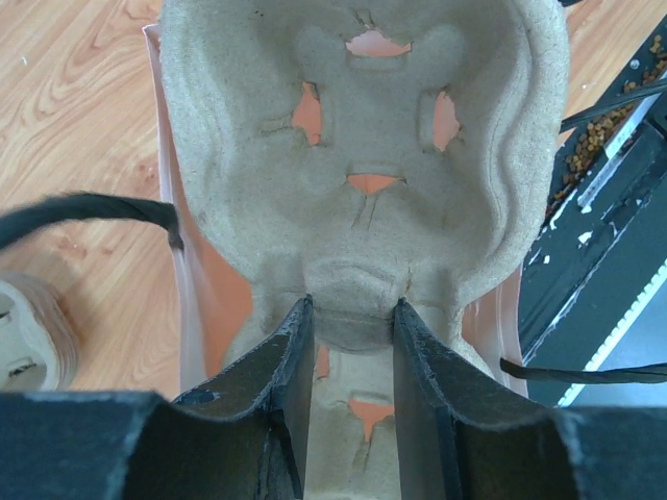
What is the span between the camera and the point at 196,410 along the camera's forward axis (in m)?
0.06

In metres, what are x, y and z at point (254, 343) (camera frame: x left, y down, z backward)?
(0.027, 0.032, -0.156)

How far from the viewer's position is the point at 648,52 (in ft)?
1.43

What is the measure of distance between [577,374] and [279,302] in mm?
375

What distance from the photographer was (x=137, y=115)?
399mm

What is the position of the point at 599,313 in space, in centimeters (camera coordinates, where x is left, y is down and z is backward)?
(-25.7, 6.1, -41.7)

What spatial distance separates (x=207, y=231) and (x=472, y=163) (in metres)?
0.08

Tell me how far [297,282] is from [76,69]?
0.36 m

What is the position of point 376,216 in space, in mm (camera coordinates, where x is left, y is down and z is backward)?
(-15, -11, -152)

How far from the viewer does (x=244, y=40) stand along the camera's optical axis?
0.13 m

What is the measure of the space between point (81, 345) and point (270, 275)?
0.33 meters

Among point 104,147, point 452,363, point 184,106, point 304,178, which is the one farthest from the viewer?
point 104,147

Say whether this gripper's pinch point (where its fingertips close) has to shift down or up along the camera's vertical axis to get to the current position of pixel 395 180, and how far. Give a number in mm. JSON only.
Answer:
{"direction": "up", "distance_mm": 44}

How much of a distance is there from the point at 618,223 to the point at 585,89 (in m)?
0.13

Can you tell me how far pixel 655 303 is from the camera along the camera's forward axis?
0.42 meters

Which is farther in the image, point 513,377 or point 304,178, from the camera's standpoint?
point 513,377

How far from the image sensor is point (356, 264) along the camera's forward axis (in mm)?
140

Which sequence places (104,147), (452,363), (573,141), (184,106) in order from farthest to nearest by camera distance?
(573,141)
(104,147)
(184,106)
(452,363)

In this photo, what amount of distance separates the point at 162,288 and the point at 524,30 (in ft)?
1.21

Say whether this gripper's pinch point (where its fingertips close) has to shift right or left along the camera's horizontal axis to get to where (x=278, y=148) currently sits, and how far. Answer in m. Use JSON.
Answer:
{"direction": "left", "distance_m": 0.026}

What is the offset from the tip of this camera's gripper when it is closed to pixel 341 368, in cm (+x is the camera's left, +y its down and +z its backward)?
(0.5, 2.3, -1.0)

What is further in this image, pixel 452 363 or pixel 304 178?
pixel 304 178

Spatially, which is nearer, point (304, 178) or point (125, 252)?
point (304, 178)

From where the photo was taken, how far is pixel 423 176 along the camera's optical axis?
15.5cm

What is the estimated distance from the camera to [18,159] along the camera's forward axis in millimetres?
396

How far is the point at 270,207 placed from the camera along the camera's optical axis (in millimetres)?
152

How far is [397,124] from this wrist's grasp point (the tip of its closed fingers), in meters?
0.06
